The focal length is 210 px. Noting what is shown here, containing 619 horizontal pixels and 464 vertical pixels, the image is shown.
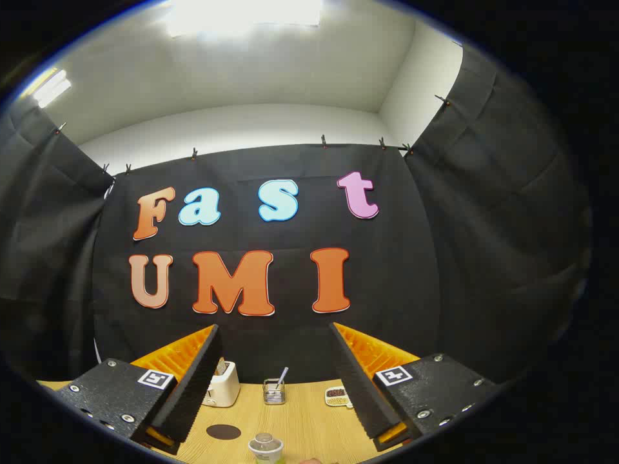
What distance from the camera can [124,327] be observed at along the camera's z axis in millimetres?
647

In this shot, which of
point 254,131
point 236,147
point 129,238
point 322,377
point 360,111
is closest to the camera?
point 322,377

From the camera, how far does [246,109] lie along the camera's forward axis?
1958 millimetres

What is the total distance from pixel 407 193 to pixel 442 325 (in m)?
0.764

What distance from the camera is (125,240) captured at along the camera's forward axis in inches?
33.32

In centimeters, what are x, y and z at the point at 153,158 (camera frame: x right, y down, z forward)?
(-152.1, -88.8, 158.6)

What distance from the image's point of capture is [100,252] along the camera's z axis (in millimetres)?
795

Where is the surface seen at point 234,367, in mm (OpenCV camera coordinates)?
(-243, 552, 568)

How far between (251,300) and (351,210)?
615mm

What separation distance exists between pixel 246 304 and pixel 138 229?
0.776m

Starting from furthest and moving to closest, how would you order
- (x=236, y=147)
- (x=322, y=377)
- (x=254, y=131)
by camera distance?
(x=254, y=131) → (x=236, y=147) → (x=322, y=377)

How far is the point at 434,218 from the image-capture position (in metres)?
0.946

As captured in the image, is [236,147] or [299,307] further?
[236,147]

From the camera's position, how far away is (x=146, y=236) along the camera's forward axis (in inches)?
33.73

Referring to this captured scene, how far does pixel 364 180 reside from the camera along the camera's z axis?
3.396 ft

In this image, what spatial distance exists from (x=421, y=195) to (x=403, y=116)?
1446 mm

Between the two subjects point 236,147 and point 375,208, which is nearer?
point 375,208

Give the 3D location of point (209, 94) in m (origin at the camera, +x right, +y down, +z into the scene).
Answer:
(-1.023, -1.821, 1.690)

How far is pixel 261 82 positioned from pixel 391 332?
262.9 cm

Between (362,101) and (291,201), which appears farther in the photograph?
(362,101)

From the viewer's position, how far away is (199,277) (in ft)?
2.535

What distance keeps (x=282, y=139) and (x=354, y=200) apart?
49.37 inches

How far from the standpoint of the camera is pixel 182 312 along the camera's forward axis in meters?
0.711
